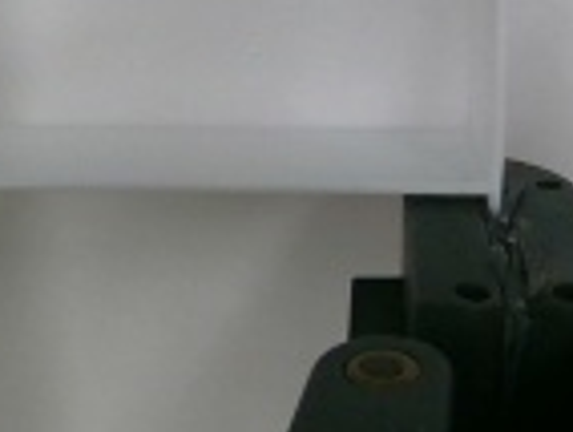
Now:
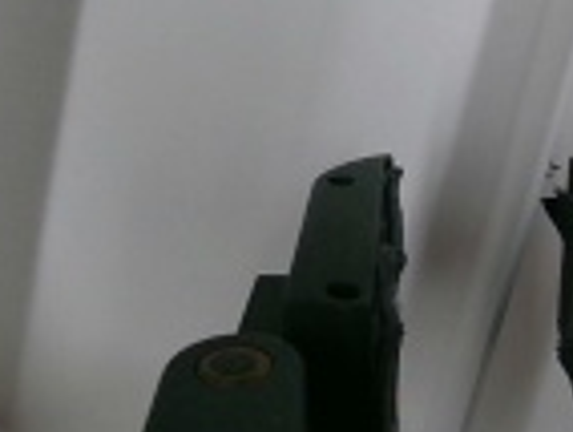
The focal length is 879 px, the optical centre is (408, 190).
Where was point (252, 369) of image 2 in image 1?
on the gripper
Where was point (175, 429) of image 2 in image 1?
on the gripper
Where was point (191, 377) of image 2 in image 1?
on the gripper
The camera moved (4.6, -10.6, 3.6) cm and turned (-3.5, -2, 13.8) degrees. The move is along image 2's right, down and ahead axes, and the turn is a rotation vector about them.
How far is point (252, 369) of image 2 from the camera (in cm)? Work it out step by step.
Match in image 1: it moves with the camera, so can't triangulate
Depth by eye: about 7.1 cm
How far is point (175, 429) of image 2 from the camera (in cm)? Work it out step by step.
Match in image 1: it moves with the camera, so can't triangulate
Depth by eye: about 6.3 cm
